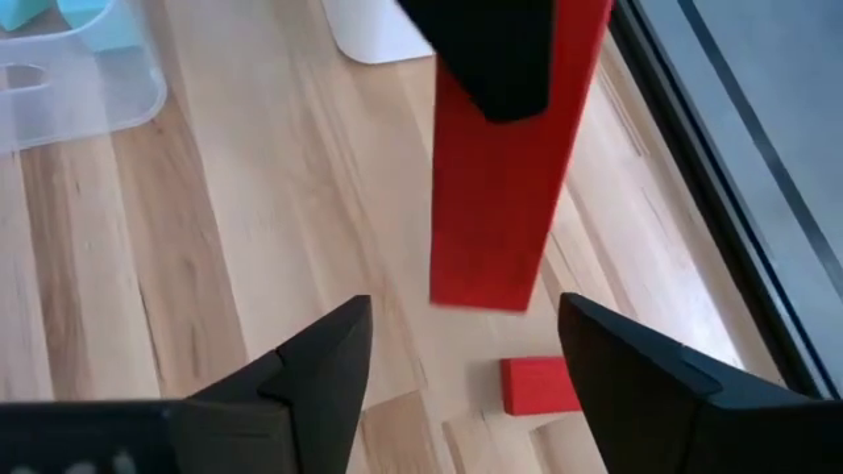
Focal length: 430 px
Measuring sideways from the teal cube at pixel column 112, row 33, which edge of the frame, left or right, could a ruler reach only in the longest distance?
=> Right
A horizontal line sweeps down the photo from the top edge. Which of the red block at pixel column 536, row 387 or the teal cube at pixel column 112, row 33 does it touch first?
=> The teal cube
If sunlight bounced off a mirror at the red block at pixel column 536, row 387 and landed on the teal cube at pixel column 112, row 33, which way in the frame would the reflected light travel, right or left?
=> Left
